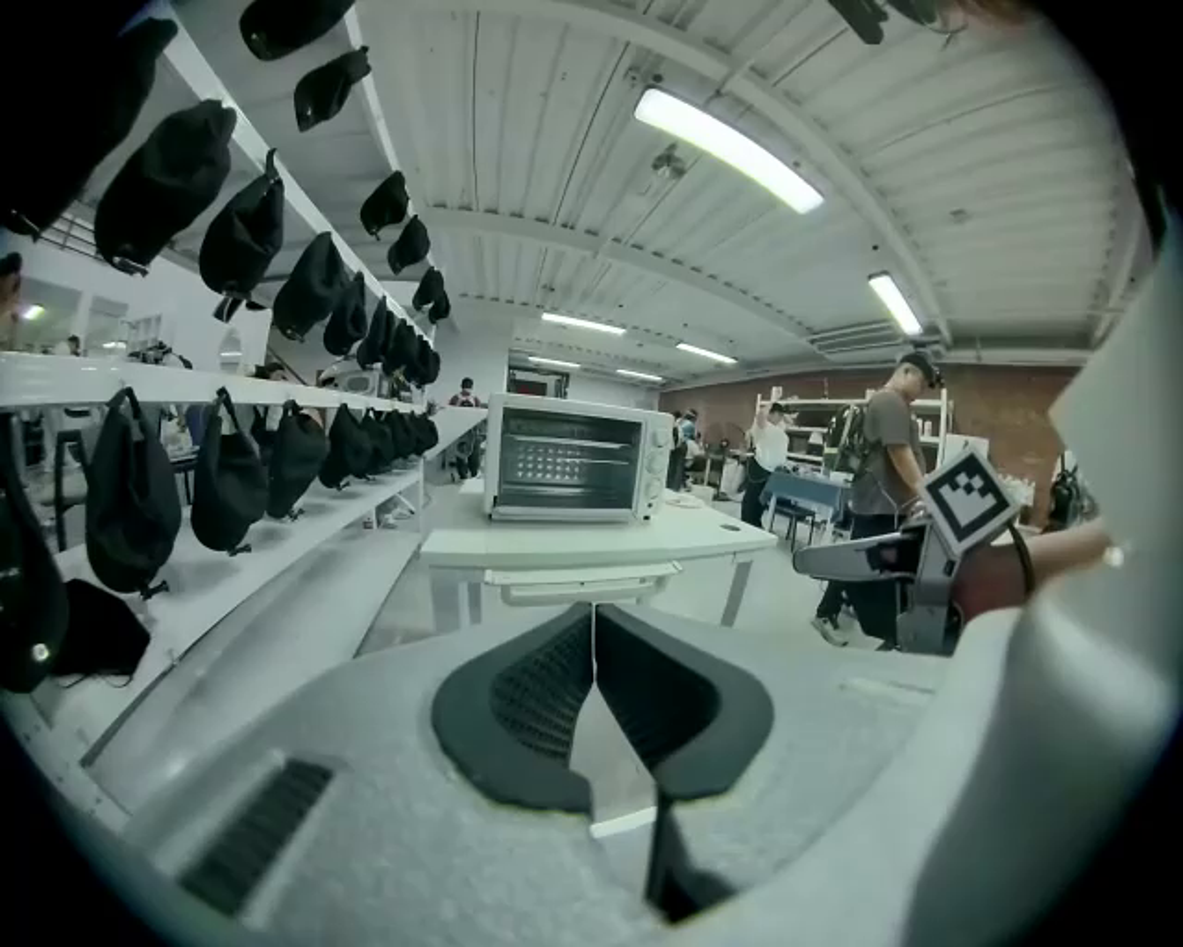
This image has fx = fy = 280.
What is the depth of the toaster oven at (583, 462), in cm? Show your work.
Real size ≈ 40.7 cm
Edges: (487, 456), (666, 468)
Size in pixels = √((666 − 487)² + (468 − 456)²) = 179 px
Distance from the camera = focal length × real size ÷ size in pixels = 280 × 40.7 ÷ 179 = 63.7 cm
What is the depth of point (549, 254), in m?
2.611
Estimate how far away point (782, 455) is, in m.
2.743
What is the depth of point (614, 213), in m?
1.901
